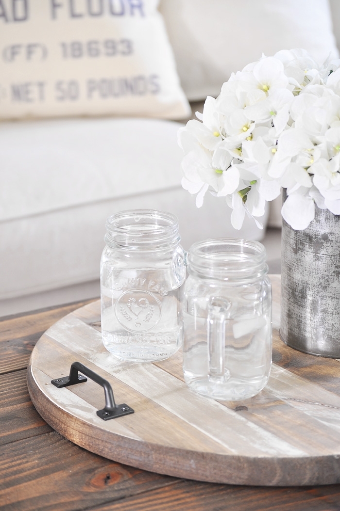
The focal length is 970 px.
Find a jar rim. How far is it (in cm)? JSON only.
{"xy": [228, 258], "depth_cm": 84.4}
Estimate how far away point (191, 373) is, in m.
0.83
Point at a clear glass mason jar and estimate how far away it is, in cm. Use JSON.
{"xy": [228, 320], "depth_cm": 79.4}
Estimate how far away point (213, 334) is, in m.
0.78
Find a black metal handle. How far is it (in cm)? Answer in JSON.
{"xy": [101, 381], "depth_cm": 81.0}
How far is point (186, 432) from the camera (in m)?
0.77
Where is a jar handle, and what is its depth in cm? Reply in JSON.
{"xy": [217, 339], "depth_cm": 78.3}
